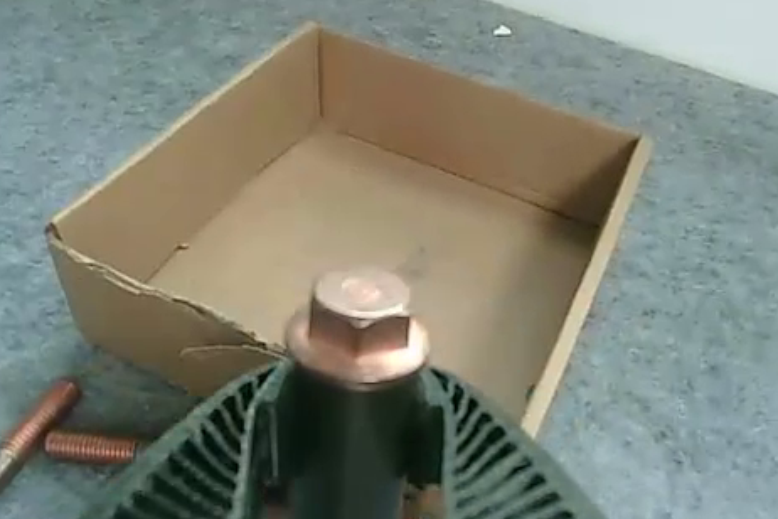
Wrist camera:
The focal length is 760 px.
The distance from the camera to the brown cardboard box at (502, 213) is 32.9 cm.
